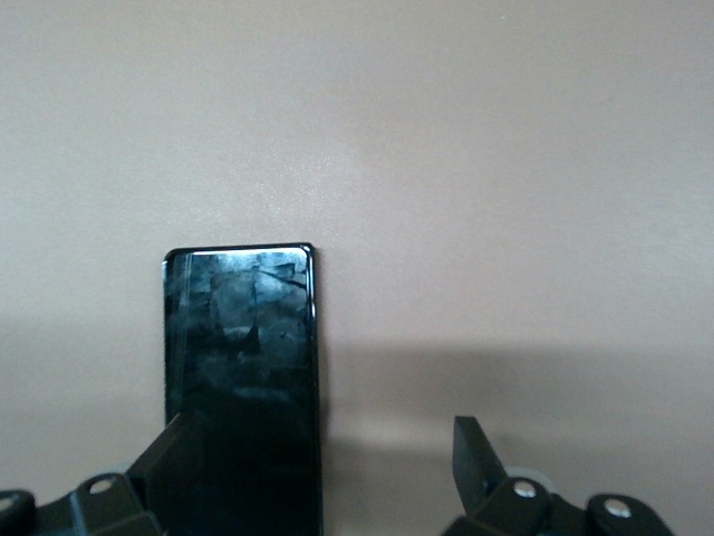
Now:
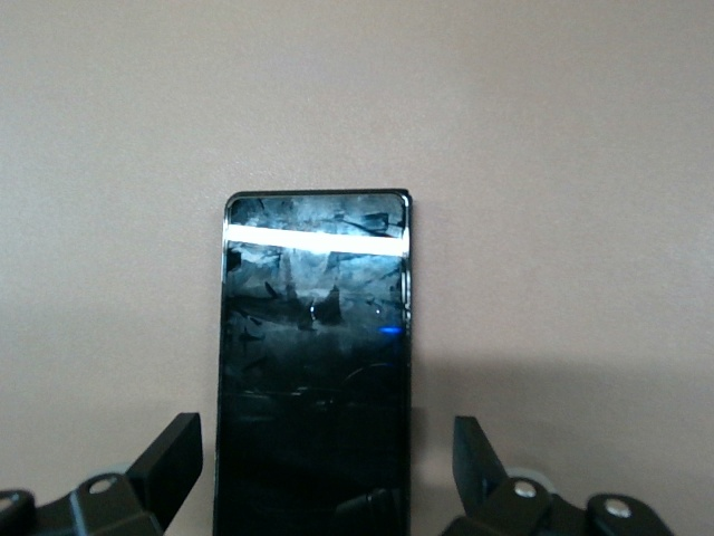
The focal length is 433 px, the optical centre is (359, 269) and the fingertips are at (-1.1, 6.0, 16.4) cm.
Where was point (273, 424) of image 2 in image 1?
[212, 436]
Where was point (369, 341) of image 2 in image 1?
[283, 367]
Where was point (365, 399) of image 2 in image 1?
[281, 411]
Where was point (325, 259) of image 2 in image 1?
[245, 302]
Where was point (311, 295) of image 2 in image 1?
[236, 332]
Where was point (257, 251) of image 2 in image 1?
[190, 298]
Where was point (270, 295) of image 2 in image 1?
[203, 333]
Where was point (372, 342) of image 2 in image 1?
[285, 367]
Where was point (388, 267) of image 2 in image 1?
[296, 307]
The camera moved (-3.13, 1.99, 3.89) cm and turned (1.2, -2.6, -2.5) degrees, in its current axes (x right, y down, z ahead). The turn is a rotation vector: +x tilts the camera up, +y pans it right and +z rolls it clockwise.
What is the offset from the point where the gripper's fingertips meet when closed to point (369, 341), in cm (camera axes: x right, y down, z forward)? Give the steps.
In image 1: (283, 367)
Lens distortion: small
Without the rotation = (283, 367) rotated by (-1.2, 2.6, 2.5) degrees = (298, 373)
Parallax in x = 298 - 369 = -71 px
Pixels from centre = 298 - 359 = -61 px
Depth = (focal length * move right - pixels from centre * move ahead) / parallax = (433 * (-3.13) - (-61) * 3.89) / (-71) = (-1355.29 - (-237.29)) / (-71) = -1118 / (-71) = 15.7 cm
Right of the camera = (x - centre x) * depth / focal length = (369 - 359) * 15.7 / 433 = 0.4 cm
Down from the camera = (y - centre y) * depth / focal length = (341 - 269) * 15.7 / 433 = 2.6 cm
From the fingertips = (right, down, depth) - fingertips = (0.4, 2.6, 15.7) - (-1.1, 6.0, 16.4) = (1.5, -3.4, -0.7) cm
Between the fingers? no
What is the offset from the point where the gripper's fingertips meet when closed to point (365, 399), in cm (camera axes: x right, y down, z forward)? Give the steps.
In image 1: (281, 411)
Lens distortion: small
Without the rotation = (281, 411) rotated by (-1.2, 2.6, 2.5) degrees = (294, 417)
Parallax in x = 294 - 365 = -71 px
Pixels from centre = 294 - 359 = -65 px
Depth = (focal length * move right - pixels from centre * move ahead) / parallax = (433 * (-3.13) - (-65) * 3.89) / (-71) = (-1355.29 - (-252.85)) / (-71) = -1102.44 / (-71) = 15.5 cm
Right of the camera = (x - centre x) * depth / focal length = (365 - 359) * 15.5 / 433 = 0.2 cm
Down from the camera = (y - centre y) * depth / focal length = (399 - 269) * 15.5 / 433 = 4.7 cm
From the fingertips = (right, down, depth) - fingertips = (0.2, 4.7, 15.5) - (-1.1, 6.0, 16.4) = (1.3, -1.3, -0.9) cm
Between the fingers? maybe
